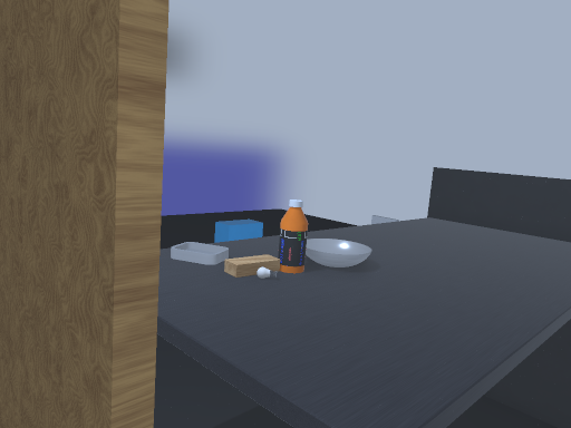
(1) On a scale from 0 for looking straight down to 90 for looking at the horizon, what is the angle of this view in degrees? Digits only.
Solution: 82
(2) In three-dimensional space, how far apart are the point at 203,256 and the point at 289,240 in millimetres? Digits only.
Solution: 194
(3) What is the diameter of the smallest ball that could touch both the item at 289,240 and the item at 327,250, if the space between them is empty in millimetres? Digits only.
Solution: 20
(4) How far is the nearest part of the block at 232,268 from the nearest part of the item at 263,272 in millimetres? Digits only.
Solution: 13
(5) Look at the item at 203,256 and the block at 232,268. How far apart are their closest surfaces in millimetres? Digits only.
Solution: 58
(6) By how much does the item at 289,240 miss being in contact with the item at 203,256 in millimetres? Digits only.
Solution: 125
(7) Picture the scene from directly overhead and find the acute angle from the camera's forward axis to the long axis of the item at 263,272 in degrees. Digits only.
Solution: 89
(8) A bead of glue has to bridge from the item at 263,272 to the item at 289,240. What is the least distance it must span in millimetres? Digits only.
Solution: 53
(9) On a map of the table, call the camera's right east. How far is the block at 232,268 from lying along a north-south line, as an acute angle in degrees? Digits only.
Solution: 50
